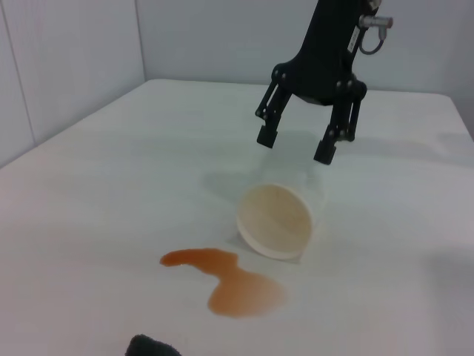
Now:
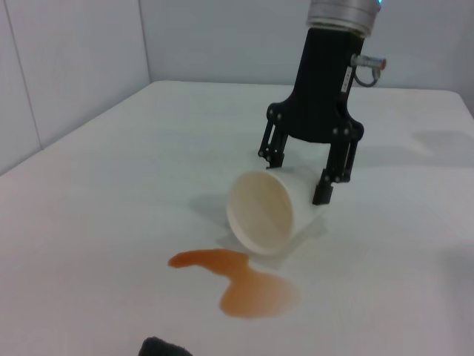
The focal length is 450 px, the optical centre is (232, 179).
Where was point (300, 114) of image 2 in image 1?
moved
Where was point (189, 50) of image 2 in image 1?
[186, 49]
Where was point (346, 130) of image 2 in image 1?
moved
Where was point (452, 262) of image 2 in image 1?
[438, 265]
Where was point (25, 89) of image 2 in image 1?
[20, 85]
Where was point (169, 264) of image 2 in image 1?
[161, 262]
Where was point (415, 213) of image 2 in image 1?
[404, 216]
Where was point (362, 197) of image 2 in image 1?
[352, 199]
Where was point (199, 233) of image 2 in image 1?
[190, 232]
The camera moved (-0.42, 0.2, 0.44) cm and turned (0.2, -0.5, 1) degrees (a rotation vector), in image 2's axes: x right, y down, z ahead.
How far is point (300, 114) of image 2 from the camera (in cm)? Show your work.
Same point in image 1: it moved, so can't triangulate
Depth by eye ≈ 39.3 cm
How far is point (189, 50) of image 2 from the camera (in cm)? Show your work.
Same point in image 1: (186, 49)
Lens distortion: small
With the camera's turn undone = (186, 49) rotated by (-0.2, 0.5, -1) degrees = (188, 52)
Disparity in y = 52 − 50 = 2 px, too small to triangulate
Depth by eye ≈ 90.4 cm
